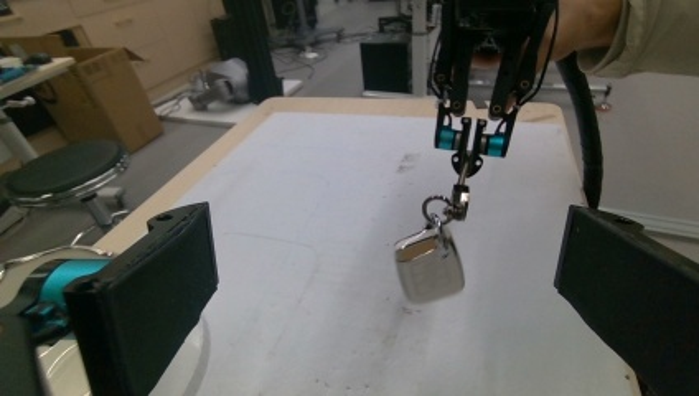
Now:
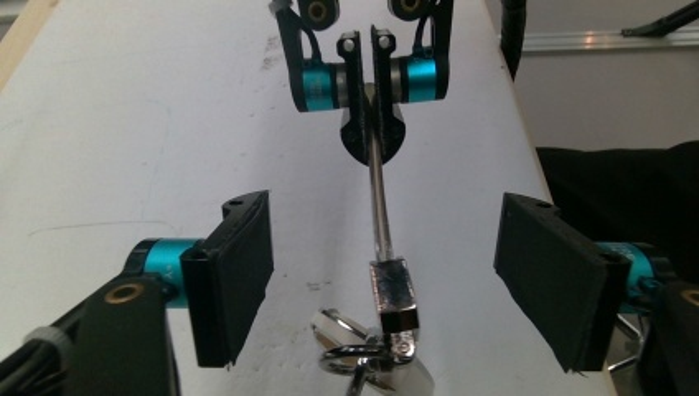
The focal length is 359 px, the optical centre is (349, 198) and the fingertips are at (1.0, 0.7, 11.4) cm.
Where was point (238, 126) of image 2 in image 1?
[373, 201]
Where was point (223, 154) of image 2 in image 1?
[359, 216]
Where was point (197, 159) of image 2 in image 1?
[341, 215]
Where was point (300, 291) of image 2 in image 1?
[397, 311]
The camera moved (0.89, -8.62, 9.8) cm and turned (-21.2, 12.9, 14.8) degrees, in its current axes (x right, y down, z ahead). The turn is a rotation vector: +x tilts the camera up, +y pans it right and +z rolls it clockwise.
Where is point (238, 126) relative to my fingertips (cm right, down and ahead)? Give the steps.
Match in image 1: (373, 201)
Lens distortion: small
With the camera's turn undone = (373, 201) rotated by (21.2, -12.9, -14.8) degrees = (272, 67)
Parallax in y = 67 - 126 = -59 px
Pixels from centre = 67 - 198 = -131 px
Depth = (focal length * move down - pixels from centre * move ahead) / parallax = (359 * (-8.62) - (-131) * 9.8) / (-59) = (-3094.58 - (-1283.8)) / (-59) = -1810.78 / (-59) = 30.7 cm
Right of the camera = (x - centre x) * depth / focal length = (238 - 349) * 30.7 / 359 = -9.5 cm
Down from the camera = (y - centre y) * depth / focal length = (126 - 198) * 30.7 / 359 = -6.2 cm
Offset = (right, down, depth) - fingertips = (-9.5, -6.2, 30.7) - (1.0, 0.7, 11.4) = (-10.5, -6.9, 19.3) cm
Between the fingers? no
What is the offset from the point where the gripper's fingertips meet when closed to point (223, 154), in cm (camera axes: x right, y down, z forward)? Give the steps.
Match in image 1: (359, 216)
Lens distortion: small
With the camera's turn undone = (359, 216) rotated by (21.2, -12.9, -14.8) degrees = (262, 87)
Parallax in y = 87 - 154 = -67 px
Pixels from centre = 87 - 198 = -111 px
Depth = (focal length * move down - pixels from centre * move ahead) / parallax = (359 * (-8.62) - (-111) * 9.8) / (-67) = (-3094.58 - (-1087.8)) / (-67) = -2006.78 / (-67) = 30.0 cm
Right of the camera = (x - centre x) * depth / focal length = (223 - 349) * 30.0 / 359 = -10.5 cm
Down from the camera = (y - centre y) * depth / focal length = (154 - 198) * 30.0 / 359 = -3.7 cm
Offset = (right, down, depth) - fingertips = (-10.5, -3.7, 30.0) - (1.0, 0.7, 11.4) = (-11.5, -4.4, 18.6) cm
Between the fingers? no
